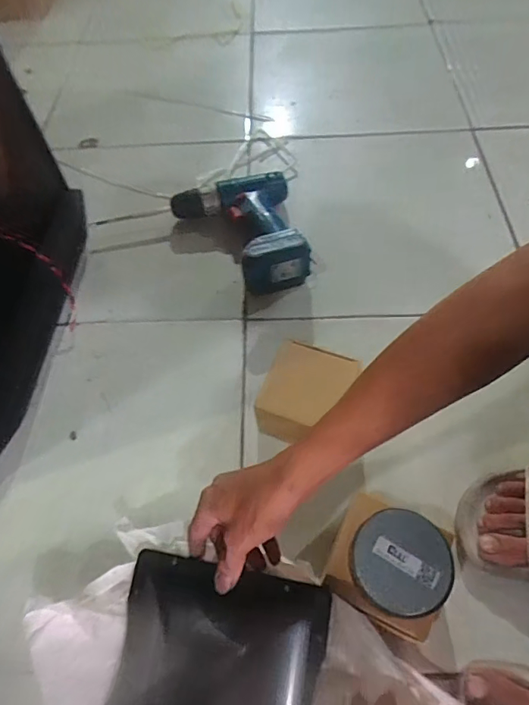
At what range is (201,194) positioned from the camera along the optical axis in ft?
2.28

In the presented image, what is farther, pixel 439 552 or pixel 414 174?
pixel 414 174

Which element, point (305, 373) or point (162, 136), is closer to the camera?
point (305, 373)

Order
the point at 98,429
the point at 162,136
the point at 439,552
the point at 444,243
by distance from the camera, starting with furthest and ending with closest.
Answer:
the point at 162,136 > the point at 444,243 > the point at 98,429 > the point at 439,552

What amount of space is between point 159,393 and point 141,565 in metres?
0.21

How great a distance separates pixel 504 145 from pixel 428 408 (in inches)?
28.63

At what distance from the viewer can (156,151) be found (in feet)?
2.69

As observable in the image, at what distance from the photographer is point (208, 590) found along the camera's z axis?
40.2 cm

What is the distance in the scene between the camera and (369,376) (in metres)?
0.36

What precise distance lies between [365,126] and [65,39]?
2.477 ft

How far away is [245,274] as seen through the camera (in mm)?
613

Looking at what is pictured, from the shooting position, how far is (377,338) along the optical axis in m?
0.62

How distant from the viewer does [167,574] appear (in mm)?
421

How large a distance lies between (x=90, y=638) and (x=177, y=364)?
30.6cm

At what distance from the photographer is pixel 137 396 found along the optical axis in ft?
1.89

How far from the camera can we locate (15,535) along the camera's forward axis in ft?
1.62

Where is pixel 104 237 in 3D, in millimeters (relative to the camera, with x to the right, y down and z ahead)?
(-245, -176, 703)

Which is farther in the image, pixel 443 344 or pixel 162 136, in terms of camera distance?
pixel 162 136

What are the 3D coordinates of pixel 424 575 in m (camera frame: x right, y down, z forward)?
(0.123, 0.171, 0.351)

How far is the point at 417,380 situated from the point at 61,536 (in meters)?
0.41

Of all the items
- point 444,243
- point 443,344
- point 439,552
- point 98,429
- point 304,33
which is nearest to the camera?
point 443,344

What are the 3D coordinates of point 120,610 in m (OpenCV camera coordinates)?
(-0.134, 0.240, 0.427)

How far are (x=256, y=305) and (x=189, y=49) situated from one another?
0.68 metres
